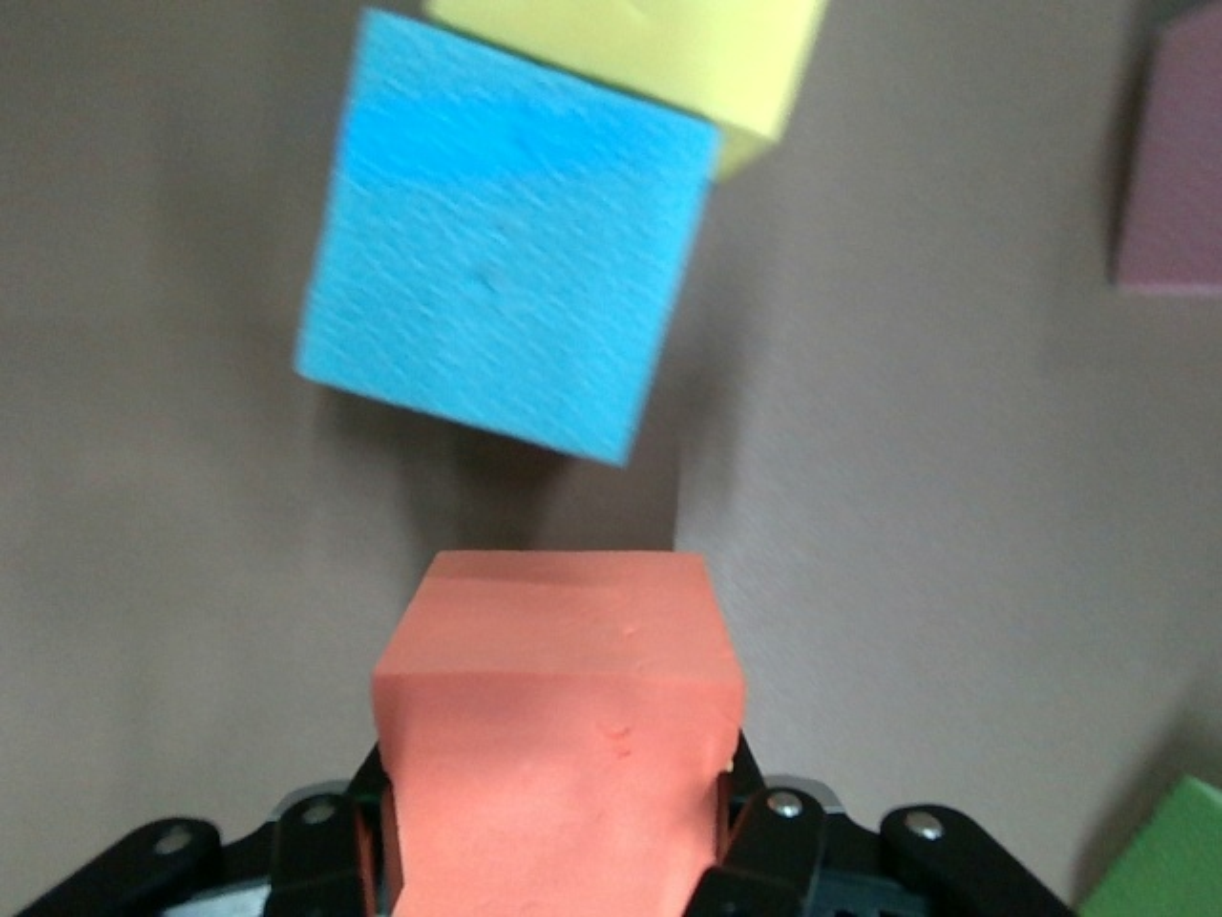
relative to the orange block at [558, 692], is the dimpled blue block at [516, 205] down or up in the photo -> up
If the green block at [1169, 874] were picked up and set down at the dimpled blue block at [516, 205], which way would it have moved across the image: left or right? -> left
For reaching the pink block at [1173, 220], does the green block at [1169, 874] go up or down in the picture? -> up
Which way, closer to the camera or farther from it, must the green block at [1169, 874] be carried to arrive at the dimpled blue block at [516, 205]? -> closer
To get the green block at [1169, 874] over to the orange block at [558, 692], would it have to go right or left in the image? -> left
Which way, left or right, should the pink block at [1173, 220] be dragged across the image to reach the dimpled blue block at [516, 205]? -> left
